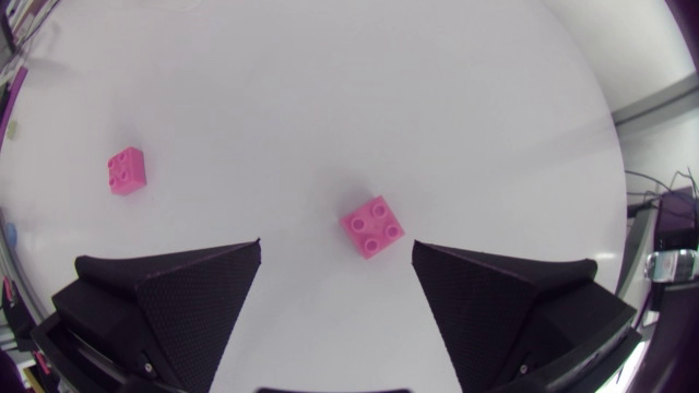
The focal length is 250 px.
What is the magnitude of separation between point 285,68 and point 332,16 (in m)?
0.074

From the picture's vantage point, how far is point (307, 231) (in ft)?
0.558

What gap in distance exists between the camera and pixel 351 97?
18.6 centimetres

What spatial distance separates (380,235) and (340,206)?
0.120ft

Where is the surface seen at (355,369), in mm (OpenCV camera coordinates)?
(13, 149, 158)

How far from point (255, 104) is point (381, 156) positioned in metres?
0.106

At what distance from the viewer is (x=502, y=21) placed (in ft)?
0.738

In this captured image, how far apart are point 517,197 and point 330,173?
173 mm

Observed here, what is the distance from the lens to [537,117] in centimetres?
20.5

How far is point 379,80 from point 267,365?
0.819 ft

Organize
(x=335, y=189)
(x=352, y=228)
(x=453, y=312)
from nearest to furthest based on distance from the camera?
(x=453, y=312)
(x=352, y=228)
(x=335, y=189)

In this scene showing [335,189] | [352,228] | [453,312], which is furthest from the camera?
[335,189]

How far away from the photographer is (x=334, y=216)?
0.568 ft

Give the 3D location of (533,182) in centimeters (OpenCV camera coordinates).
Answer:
(19.3, -0.1, 19.3)

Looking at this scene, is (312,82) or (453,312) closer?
(453,312)

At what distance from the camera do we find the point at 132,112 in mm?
169

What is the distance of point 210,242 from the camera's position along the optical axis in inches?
6.39

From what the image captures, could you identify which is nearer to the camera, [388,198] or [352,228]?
[352,228]

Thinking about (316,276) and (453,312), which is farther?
(316,276)

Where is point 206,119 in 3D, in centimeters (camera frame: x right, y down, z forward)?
(-10.6, -5.2, 17.4)

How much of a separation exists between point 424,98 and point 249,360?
259 mm

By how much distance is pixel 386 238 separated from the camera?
0.154m

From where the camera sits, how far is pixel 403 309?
168mm
